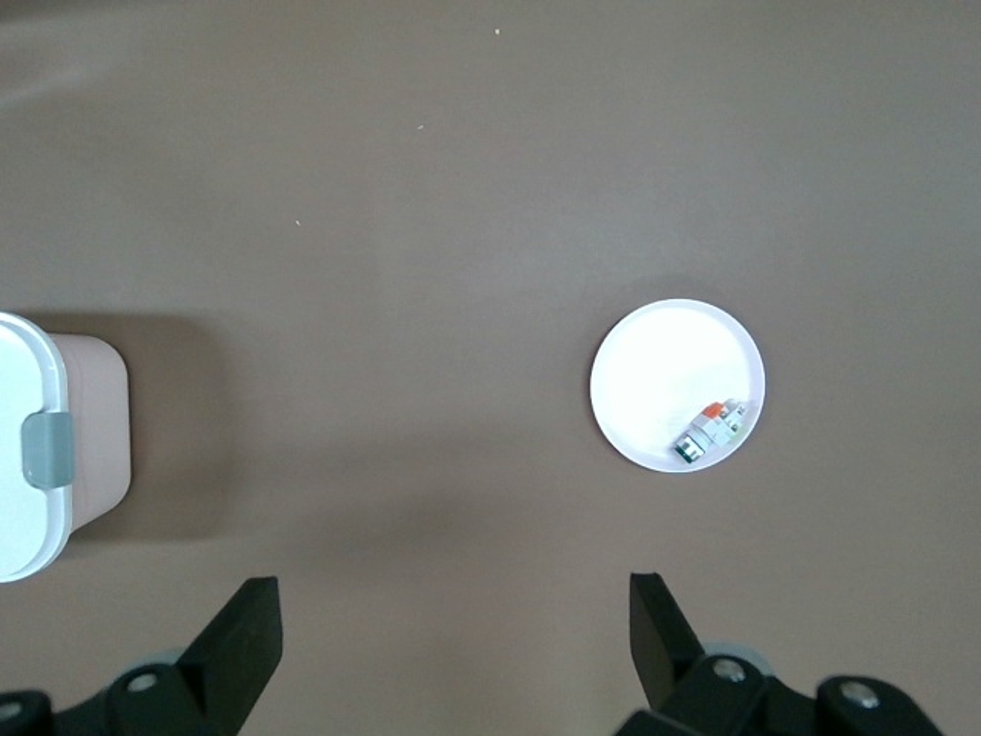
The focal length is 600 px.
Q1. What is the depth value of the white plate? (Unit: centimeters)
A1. 63.9

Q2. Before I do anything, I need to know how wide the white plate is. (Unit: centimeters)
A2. 18.8

